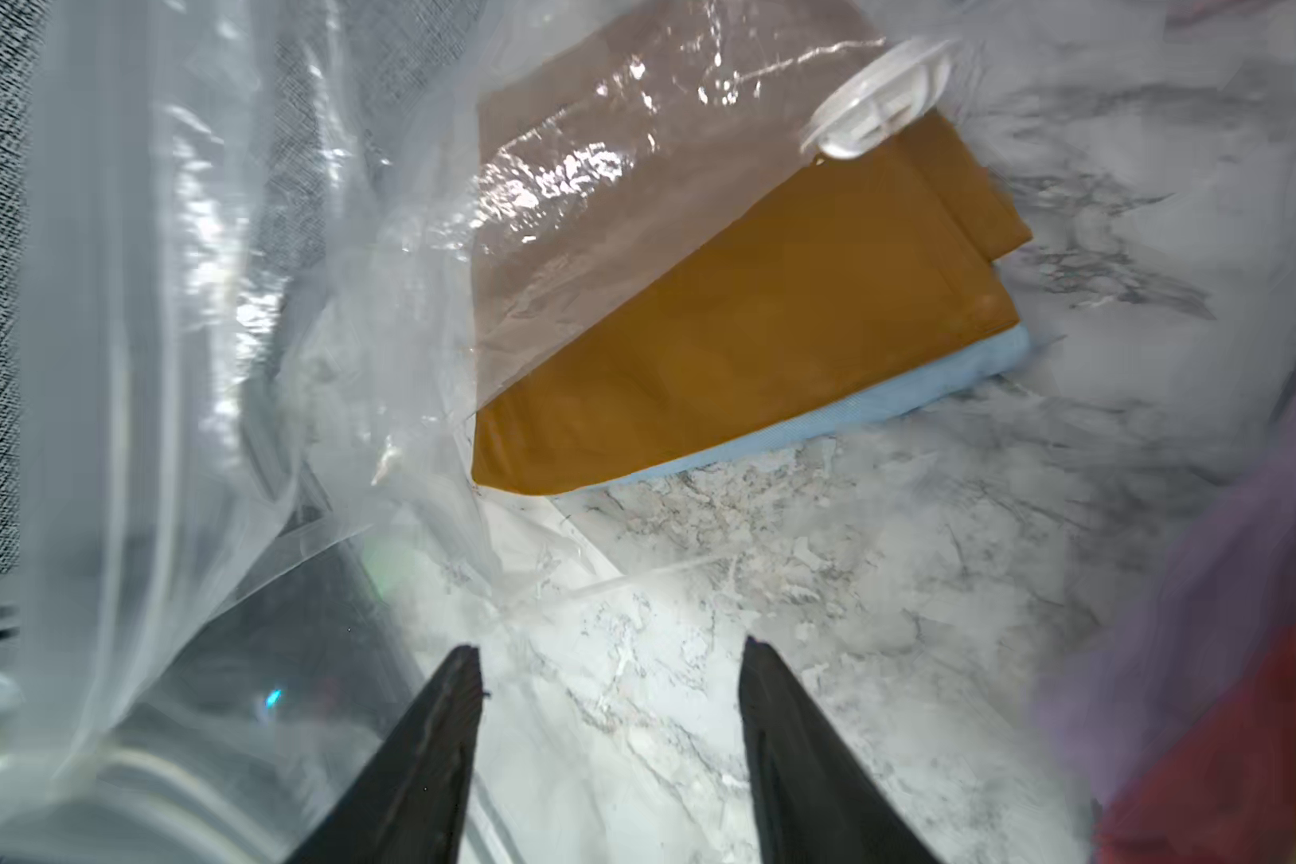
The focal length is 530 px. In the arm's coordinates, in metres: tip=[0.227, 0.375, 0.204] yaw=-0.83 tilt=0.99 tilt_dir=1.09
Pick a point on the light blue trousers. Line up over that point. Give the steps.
Light blue trousers: pixel (967, 372)
Going straight down, the gripper lands at: (800, 662)
Gap right in the image ~ 0.091 m
Gap up in the image ~ 0.110 m
Image right, in the arm's axes = (cos(yaw), sin(yaw)) = (cos(-0.83), sin(-0.83)) = (0.675, -0.738)
Image up, in the arm's axes = (-sin(yaw), cos(yaw)) = (0.738, 0.675)
Move = gap right * image right + gap up * image up = 0.091 * (0.675, -0.738) + 0.110 * (0.738, 0.675) = (0.143, 0.007) m
Goal = tip + move = (0.227, 0.375) + (0.143, 0.007) = (0.370, 0.382) m
Length of the move = sqrt(0.143**2 + 0.007**2) = 0.143 m
Lined up before moving (within 0.02 m)? 0.143 >= 0.02, so no
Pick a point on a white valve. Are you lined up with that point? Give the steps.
White valve: pixel (880, 105)
Going straight down, the gripper lands at: (800, 662)
Gap right in the image ~ 0.068 m
Gap up in the image ~ 0.147 m
Image right, in the arm's axes = (cos(yaw), sin(yaw)) = (cos(-0.83), sin(-0.83)) = (0.675, -0.738)
Image up, in the arm's axes = (-sin(yaw), cos(yaw)) = (0.738, 0.675)
Move = gap right * image right + gap up * image up = 0.068 * (0.675, -0.738) + 0.147 * (0.738, 0.675) = (0.154, 0.049) m
Goal = tip + move = (0.227, 0.375) + (0.154, 0.049) = (0.381, 0.424) m
Length of the move = sqrt(0.154**2 + 0.049**2) = 0.162 m
Lined up (within 0.02 m)? 0.162 >= 0.02, so no
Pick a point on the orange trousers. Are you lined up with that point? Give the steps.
Orange trousers: pixel (736, 344)
Going straight down, the gripper lands at: (800, 662)
Gap right in the image ~ -0.005 m
Gap up in the image ~ 0.134 m
Image right, in the arm's axes = (cos(yaw), sin(yaw)) = (cos(-0.83), sin(-0.83)) = (0.675, -0.738)
Image up, in the arm's axes = (-sin(yaw), cos(yaw)) = (0.738, 0.675)
Move = gap right * image right + gap up * image up = -0.005 * (0.675, -0.738) + 0.134 * (0.738, 0.675) = (0.096, 0.094) m
Goal = tip + move = (0.227, 0.375) + (0.096, 0.094) = (0.323, 0.469) m
Length of the move = sqrt(0.096**2 + 0.094**2) = 0.134 m
Lined up (within 0.02 m)? 0.134 >= 0.02, so no
